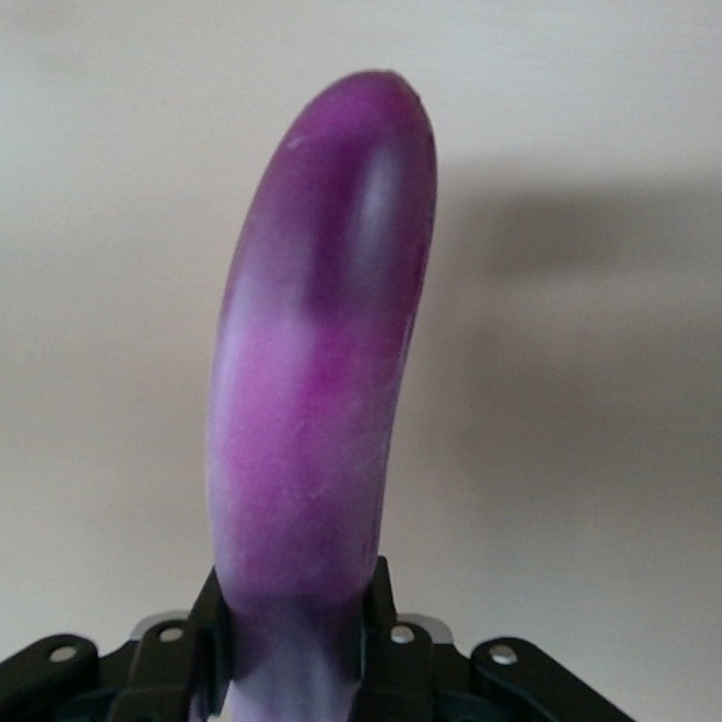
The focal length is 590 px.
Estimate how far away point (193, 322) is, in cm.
27.8
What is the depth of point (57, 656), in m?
0.107
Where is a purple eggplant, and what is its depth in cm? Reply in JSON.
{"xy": [324, 286], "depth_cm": 9.5}
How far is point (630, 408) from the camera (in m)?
0.228
